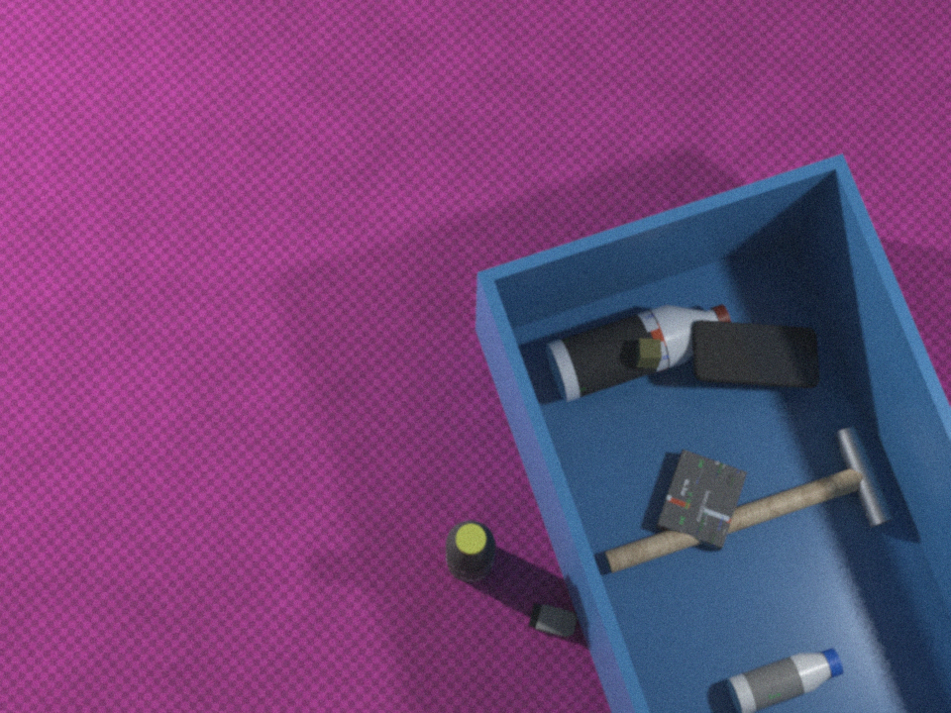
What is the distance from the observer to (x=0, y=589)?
1813 millimetres

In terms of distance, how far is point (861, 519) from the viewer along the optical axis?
183.7 centimetres

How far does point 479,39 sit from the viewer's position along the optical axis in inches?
77.95

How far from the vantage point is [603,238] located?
1.69 m

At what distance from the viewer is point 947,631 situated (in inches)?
71.14

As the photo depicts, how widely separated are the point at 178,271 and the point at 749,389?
2.186ft

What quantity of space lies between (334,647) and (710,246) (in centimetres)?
60.5

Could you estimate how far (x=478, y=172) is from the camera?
1.94m

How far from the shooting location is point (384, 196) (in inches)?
75.96

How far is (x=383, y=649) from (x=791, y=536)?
466mm

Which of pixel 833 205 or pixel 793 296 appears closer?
pixel 833 205

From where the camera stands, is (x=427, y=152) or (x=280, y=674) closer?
(x=280, y=674)

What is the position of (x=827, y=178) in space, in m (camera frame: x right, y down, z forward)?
(0.369, -0.186, 1.734)

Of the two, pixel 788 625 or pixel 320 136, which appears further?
pixel 320 136

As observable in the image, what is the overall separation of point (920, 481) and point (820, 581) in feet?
0.52

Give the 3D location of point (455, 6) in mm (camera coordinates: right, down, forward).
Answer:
(-24, -421, 1990)

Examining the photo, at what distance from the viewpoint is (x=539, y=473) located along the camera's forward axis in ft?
5.64
